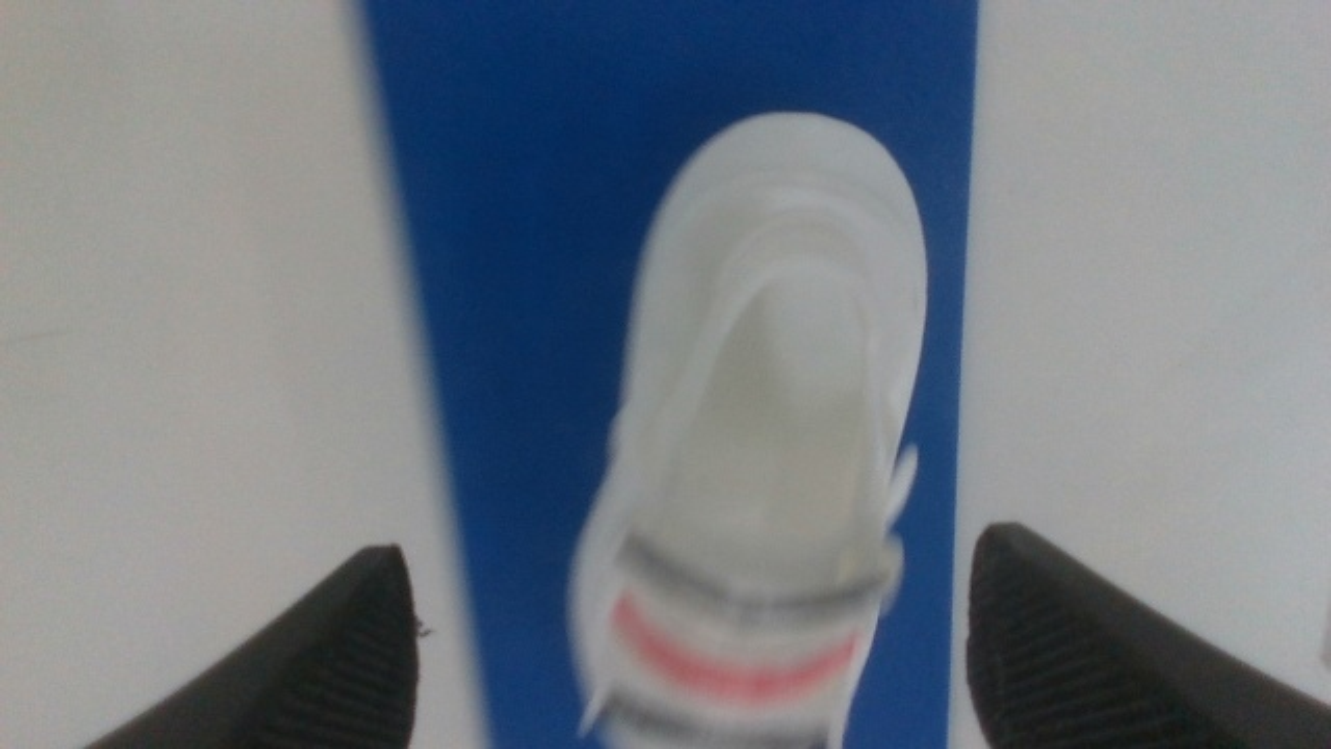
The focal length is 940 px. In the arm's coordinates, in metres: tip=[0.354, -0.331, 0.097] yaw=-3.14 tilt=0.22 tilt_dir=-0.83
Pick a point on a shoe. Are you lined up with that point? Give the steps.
Shoe: at (737, 562)
Spot straight below the gripper: (743, 451)
Offset right in the picture ≈ -0.002 m
Offset up in the picture ≈ -0.022 m
Picture right, in the arm's axes = (cos(yaw), sin(yaw)) = (cos(-3.14), sin(-3.14)) = (-1.000, -0.002)
Picture up, in the arm's axes = (-sin(yaw), cos(yaw)) = (0.002, -1.000)
Move = offset right · picture right + offset up · picture up = -0.002 · (-1.000, -0.002) + (-0.022) · (0.002, -1.000) = (0.002, 0.022) m
New position = tip + move = (0.354, -0.331) + (0.002, 0.022) = (0.356, -0.309) m
Distance to move = √(0.002² + 0.022²) = 0.022 m
Lined up (within 0.02 m)? 0.022 ≥ 0.02, so no
